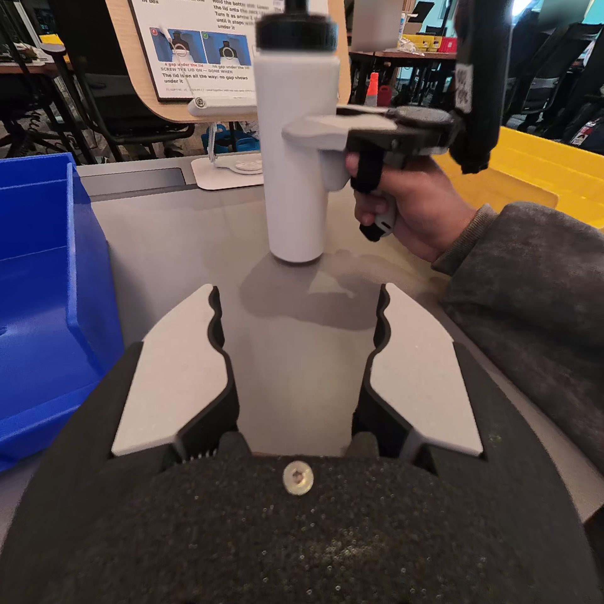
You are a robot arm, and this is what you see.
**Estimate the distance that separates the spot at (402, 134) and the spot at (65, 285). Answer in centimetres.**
About 36.7 centimetres.

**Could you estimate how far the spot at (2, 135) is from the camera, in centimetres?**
Its depth is about 259.6 centimetres.

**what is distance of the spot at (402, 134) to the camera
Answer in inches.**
The camera is 7.5 inches from the spot at (402, 134).

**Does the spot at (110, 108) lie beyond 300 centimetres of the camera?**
no

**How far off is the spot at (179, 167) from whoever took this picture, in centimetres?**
Maybe 53.1 centimetres.

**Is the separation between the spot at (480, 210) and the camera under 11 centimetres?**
no

